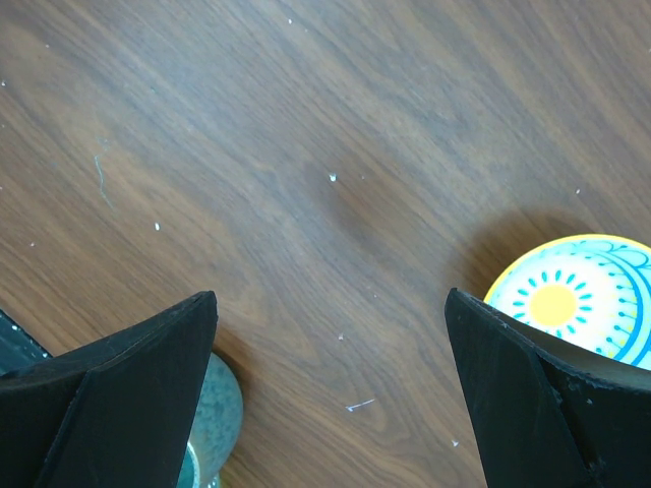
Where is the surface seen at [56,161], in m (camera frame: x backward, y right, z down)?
(-0.302, -0.211, -0.068)

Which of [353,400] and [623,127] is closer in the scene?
[623,127]

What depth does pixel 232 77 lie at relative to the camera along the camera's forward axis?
0.894ft

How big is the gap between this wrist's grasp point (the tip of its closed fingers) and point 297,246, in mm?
150

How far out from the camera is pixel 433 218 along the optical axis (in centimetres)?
28.0

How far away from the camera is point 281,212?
0.29 meters

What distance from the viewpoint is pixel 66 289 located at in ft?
1.07

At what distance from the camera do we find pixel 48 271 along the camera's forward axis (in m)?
0.33

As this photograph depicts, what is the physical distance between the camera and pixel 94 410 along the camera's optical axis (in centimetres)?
7.3

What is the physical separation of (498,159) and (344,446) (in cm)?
25.7

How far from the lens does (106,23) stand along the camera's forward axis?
273 mm

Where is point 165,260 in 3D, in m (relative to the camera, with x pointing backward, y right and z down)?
(-0.311, -0.131, 0.008)

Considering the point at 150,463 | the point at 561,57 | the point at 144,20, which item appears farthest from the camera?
the point at 144,20

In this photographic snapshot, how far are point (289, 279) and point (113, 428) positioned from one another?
8.82 inches

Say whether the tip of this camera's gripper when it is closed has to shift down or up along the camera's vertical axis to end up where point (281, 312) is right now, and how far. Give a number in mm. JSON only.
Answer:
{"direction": "down", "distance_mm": 30}

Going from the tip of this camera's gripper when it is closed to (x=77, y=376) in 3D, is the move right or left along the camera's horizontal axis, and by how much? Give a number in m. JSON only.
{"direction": "left", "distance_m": 0.044}

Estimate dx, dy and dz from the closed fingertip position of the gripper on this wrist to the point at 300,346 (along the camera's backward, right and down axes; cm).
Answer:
(-16.6, -2.5, 5.8)

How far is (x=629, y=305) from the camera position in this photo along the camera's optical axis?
10.06 inches

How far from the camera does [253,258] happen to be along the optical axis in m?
0.30

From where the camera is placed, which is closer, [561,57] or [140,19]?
[561,57]

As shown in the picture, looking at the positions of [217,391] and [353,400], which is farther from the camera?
[353,400]

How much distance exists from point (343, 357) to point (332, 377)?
0.02m

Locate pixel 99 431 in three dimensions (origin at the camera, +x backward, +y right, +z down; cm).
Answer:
(-7.5, -4.5, 3.4)

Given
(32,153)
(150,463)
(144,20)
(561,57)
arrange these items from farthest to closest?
1. (32,153)
2. (144,20)
3. (561,57)
4. (150,463)

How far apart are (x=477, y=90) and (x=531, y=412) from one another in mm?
226

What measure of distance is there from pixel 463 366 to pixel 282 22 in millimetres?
241

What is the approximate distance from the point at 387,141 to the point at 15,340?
0.35m
